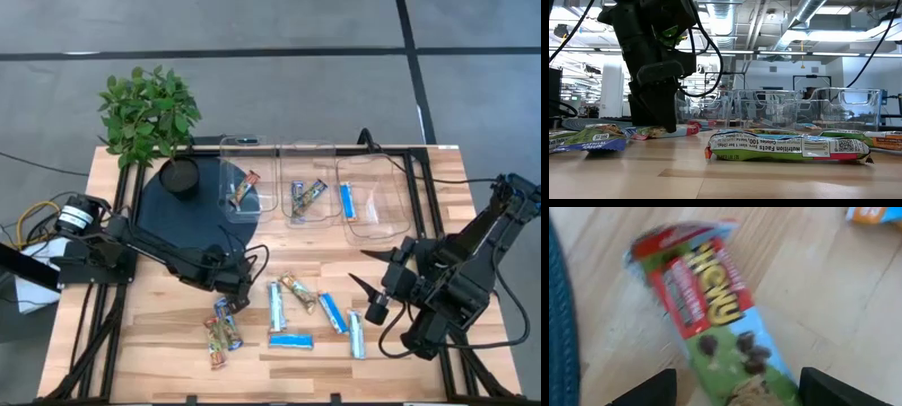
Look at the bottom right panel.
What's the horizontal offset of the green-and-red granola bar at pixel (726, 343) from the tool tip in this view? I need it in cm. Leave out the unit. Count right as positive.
-0.6
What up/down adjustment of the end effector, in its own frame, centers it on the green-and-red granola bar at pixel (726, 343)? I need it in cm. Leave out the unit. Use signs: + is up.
+1.7
